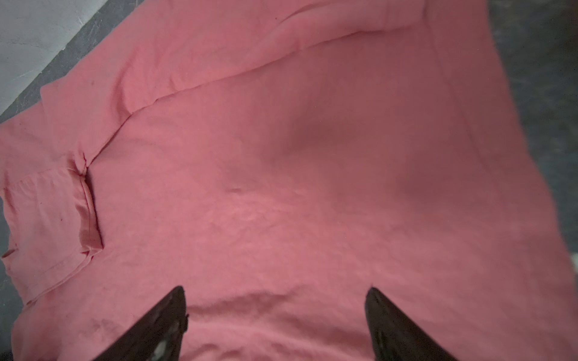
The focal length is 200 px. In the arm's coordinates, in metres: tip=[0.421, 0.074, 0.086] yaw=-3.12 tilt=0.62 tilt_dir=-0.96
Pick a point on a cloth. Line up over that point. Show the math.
Cloth: pixel (287, 149)
Spot straight below the gripper: (308, 250)
Offset right in the picture: about -0.016 m
Offset up in the picture: about 0.077 m
Picture right, in the arm's axes = (cos(yaw), sin(yaw)) = (cos(-3.12), sin(-3.12)) = (-1.000, -0.022)
Picture up, in the arm's axes = (-sin(yaw), cos(yaw)) = (0.022, -1.000)
Move = offset right * picture right + offset up * picture up = -0.016 * (-1.000, -0.022) + 0.077 * (0.022, -1.000) = (0.018, -0.077) m
Target = tip + move = (0.421, 0.074) + (0.018, -0.077) = (0.439, -0.003) m
Distance to move = sqrt(0.018^2 + (-0.077)^2) = 0.079 m
Lined up already (within 0.02 m)? 0.079 >= 0.02, so no
